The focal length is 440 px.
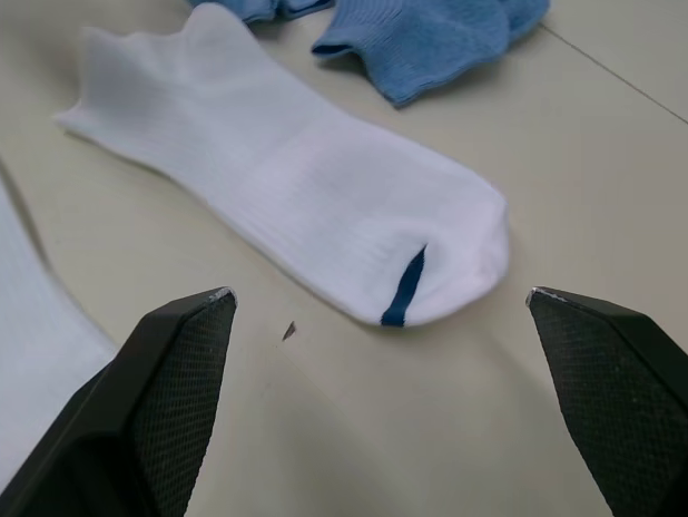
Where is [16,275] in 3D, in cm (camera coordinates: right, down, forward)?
(-12.2, 0.6, 16.1)

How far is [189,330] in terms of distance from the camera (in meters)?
0.075

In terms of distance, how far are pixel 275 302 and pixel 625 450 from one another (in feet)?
0.387

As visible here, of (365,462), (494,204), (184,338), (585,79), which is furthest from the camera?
(585,79)

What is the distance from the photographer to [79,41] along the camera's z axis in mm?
224

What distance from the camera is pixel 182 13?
0.791 ft

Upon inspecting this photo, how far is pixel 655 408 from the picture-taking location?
6.2cm

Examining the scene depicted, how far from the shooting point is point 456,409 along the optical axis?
0.142m

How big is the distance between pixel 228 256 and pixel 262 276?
0.016m

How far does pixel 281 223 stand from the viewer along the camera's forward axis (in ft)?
0.582

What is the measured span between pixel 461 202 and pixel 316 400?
0.097 meters

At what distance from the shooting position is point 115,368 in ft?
0.210

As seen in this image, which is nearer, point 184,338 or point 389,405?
point 184,338

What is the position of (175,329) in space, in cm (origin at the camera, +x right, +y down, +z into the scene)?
(-2.8, 1.2, 7.2)

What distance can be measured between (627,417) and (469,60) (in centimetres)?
18.7

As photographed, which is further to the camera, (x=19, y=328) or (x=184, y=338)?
(x=19, y=328)

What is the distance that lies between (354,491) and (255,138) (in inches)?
5.87

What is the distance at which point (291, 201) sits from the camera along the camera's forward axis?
183 mm

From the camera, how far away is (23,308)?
155 millimetres

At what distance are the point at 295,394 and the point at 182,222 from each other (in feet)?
0.277

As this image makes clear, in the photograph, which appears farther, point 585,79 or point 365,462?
point 585,79

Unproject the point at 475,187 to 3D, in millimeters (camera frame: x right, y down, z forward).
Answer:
(55, -29, 180)

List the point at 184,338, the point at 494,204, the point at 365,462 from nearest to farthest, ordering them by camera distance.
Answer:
the point at 184,338 < the point at 365,462 < the point at 494,204
